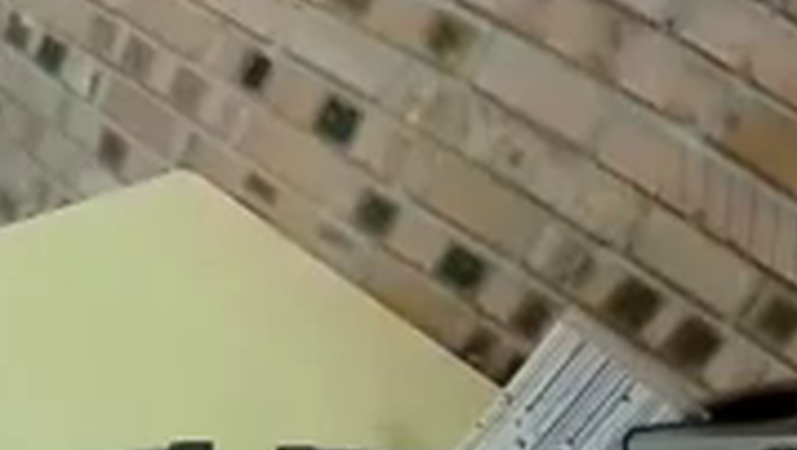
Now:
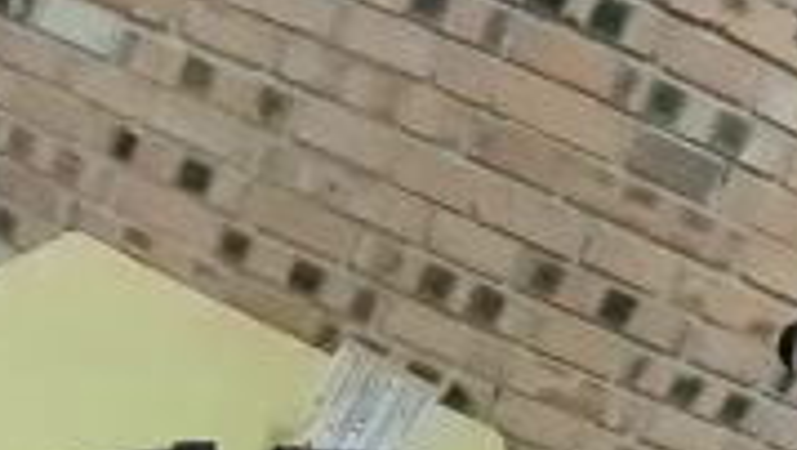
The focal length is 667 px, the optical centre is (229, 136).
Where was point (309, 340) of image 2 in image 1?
[450, 345]
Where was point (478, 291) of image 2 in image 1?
[683, 317]
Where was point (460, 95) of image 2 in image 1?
[706, 51]
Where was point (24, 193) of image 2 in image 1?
[137, 117]
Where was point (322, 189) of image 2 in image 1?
[500, 156]
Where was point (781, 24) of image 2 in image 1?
out of view
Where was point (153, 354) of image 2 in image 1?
[244, 340]
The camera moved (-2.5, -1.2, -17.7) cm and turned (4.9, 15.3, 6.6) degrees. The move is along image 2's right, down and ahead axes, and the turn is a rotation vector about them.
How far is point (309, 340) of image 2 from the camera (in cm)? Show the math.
Same point in image 1: (450, 345)
Lens distortion: too large to triangulate
Depth by eye ≈ 82.5 cm
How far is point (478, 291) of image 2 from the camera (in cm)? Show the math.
Same point in image 1: (683, 317)
Lens distortion: too large to triangulate
Depth by eye ≈ 76.4 cm
